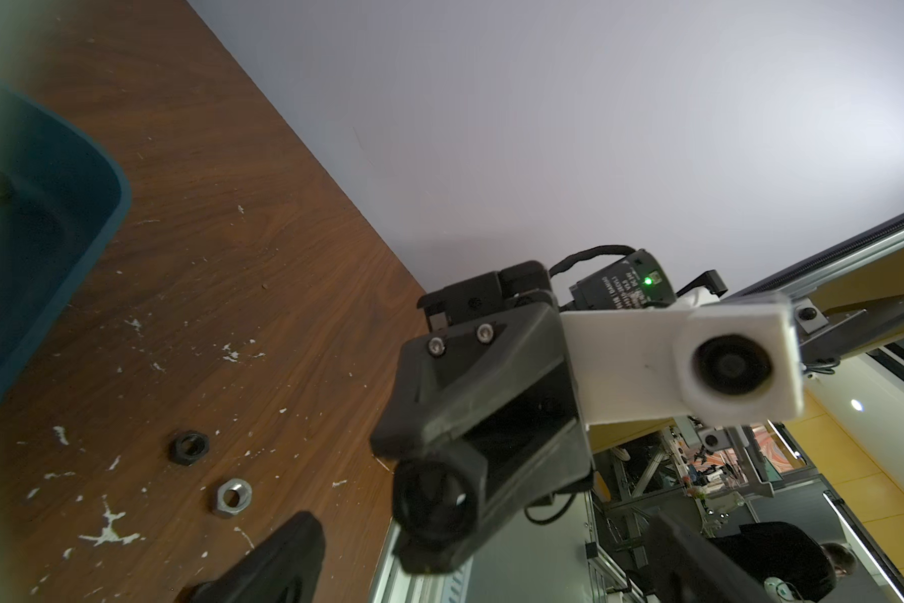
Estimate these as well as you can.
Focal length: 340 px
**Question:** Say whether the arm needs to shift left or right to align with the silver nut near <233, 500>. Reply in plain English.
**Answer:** My answer: left.

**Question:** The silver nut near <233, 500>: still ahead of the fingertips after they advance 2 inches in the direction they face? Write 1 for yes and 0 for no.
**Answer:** 1

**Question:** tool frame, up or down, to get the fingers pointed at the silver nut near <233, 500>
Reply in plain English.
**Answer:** It's down.

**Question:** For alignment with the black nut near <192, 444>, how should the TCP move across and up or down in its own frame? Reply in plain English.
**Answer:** The gripper should go 8.7 inches to the left and 4.1 inches down.

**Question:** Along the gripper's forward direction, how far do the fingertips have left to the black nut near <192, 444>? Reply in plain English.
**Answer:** Approximately 5.2 inches.

